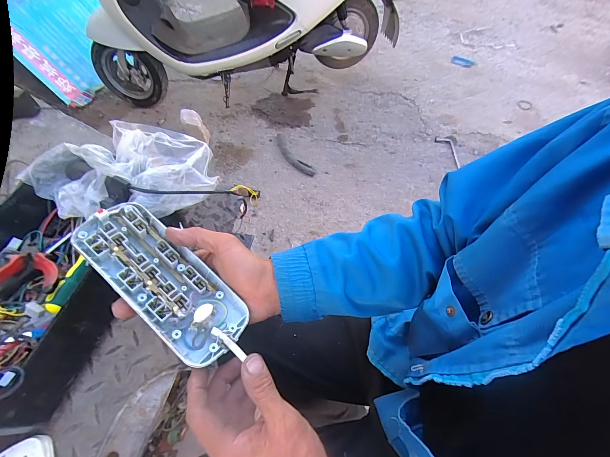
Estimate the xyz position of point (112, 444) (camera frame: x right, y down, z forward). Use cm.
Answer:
(-22.0, 24.6, 34.5)

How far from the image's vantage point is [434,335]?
34.3cm

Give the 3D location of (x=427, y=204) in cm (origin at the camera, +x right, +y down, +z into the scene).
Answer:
(15.7, -3.1, 38.9)

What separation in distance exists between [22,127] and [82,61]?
1.284 meters

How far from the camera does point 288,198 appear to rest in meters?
1.400

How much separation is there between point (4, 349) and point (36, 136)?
1.307 m

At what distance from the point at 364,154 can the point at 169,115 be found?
4.057 ft

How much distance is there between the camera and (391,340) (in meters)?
0.489

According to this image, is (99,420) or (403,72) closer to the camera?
(99,420)

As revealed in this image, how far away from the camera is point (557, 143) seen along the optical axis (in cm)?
24.8

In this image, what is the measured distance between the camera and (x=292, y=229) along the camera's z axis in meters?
1.305

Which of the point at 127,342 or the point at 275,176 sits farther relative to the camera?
the point at 275,176

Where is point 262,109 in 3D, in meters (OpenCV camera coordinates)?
(-0.252, -0.715, 1.804)

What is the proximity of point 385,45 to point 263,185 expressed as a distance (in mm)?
1425

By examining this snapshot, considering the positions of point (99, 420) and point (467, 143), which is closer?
point (99, 420)

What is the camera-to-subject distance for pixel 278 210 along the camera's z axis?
1.366 meters

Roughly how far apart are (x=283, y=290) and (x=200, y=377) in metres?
0.113

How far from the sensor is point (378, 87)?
6.157 feet

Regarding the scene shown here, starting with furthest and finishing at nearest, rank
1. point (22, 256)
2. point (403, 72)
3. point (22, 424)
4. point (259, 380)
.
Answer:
1. point (403, 72)
2. point (22, 256)
3. point (22, 424)
4. point (259, 380)

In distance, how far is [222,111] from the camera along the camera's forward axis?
5.987 ft

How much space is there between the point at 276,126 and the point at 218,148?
34.3 centimetres

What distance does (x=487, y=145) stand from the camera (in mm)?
1623

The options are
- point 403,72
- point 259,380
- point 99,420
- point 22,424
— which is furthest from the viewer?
point 403,72
